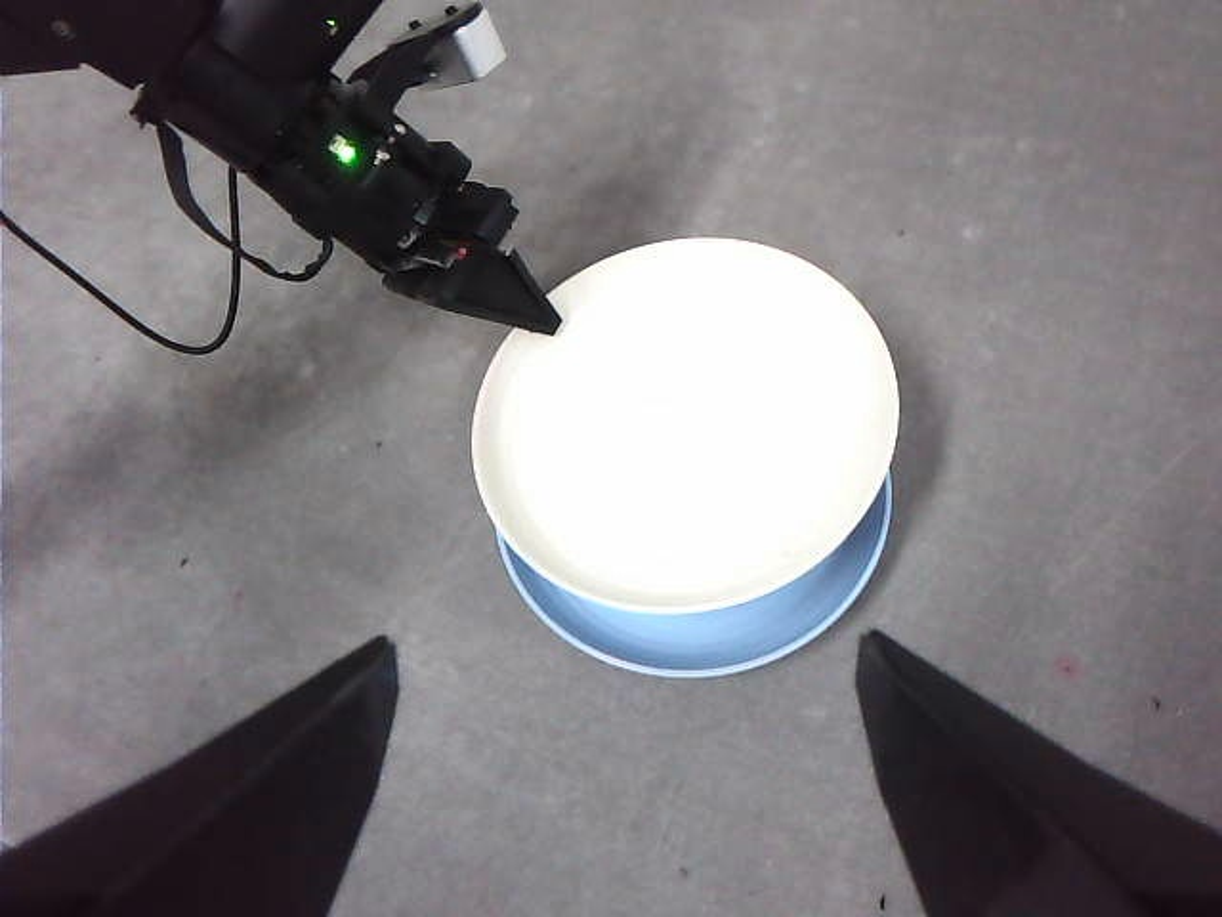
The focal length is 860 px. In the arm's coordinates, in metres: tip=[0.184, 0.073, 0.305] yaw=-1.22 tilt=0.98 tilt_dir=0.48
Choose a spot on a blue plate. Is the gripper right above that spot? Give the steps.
Blue plate: at (764, 619)
Going straight down, the gripper lands at: (749, 911)
Error right in the image ≈ 0.016 m
Error up in the image ≈ 0.121 m
Image right, in the arm's axes = (cos(yaw), sin(yaw)) = (cos(-1.22), sin(-1.22)) = (0.344, -0.939)
Image up, in the arm's axes = (-sin(yaw), cos(yaw)) = (0.939, 0.344)
Move = error right × image right + error up × image up = 0.016 × (0.344, -0.939) + 0.121 × (0.939, 0.344) = (0.119, 0.027) m
Goal = tip + move = (0.184, 0.073) + (0.119, 0.027) = (0.303, 0.100) m
Distance to move = √(0.119² + 0.027²) = 0.122 m
Lined up (within 0.02 m)? 0.122 ≥ 0.02, so no
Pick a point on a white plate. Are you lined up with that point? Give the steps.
White plate: at (688, 423)
Going straight down, the gripper lands at: (749, 911)
Error right in the image ≈ -0.013 m
Error up in the image ≈ 0.212 m
Image right, in the arm's axes = (cos(yaw), sin(yaw)) = (cos(-1.22), sin(-1.22)) = (0.344, -0.939)
Image up, in the arm's axes = (-sin(yaw), cos(yaw)) = (0.939, 0.344)
Move = error right × image right + error up × image up = -0.013 × (0.344, -0.939) + 0.212 × (0.939, 0.344) = (0.195, 0.085) m
Goal = tip + move = (0.184, 0.073) + (0.195, 0.085) = (0.379, 0.158) m
Distance to move = √(0.195² + 0.085²) = 0.213 m
Lined up (within 0.02 m)? 0.213 ≥ 0.02, so no
